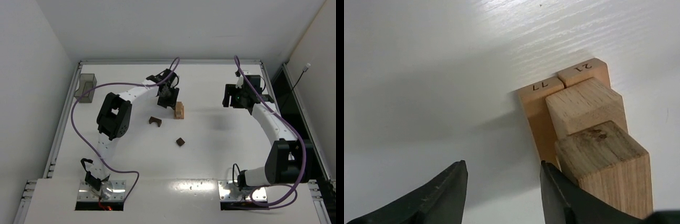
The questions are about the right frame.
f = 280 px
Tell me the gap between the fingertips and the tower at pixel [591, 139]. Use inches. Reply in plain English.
approx 2.0 inches
